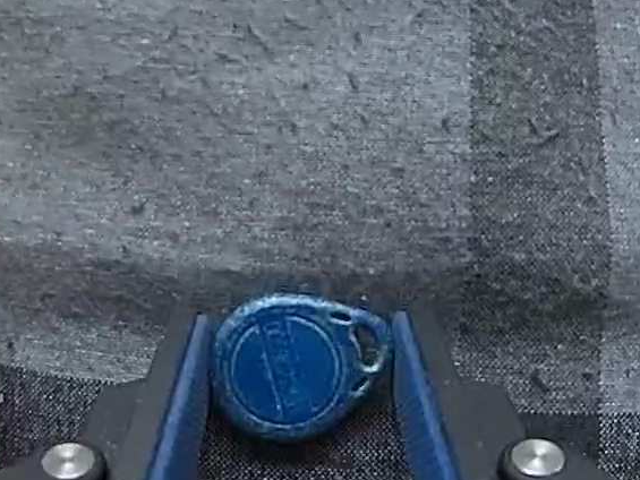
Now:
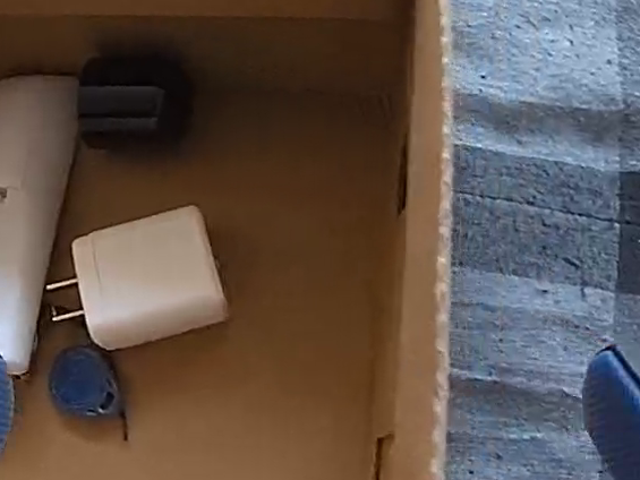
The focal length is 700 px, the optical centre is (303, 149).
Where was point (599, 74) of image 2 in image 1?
[417, 168]
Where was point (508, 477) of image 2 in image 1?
out of view
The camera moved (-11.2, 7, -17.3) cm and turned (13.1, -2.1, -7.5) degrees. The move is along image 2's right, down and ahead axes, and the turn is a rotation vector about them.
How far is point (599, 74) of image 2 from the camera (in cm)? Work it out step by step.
Match in image 1: (417, 168)
Lens distortion: too large to triangulate
Depth ≈ 30.0 cm
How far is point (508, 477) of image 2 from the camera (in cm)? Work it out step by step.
Match in image 1: out of view, so can't triangulate
Depth ≈ 23.0 cm
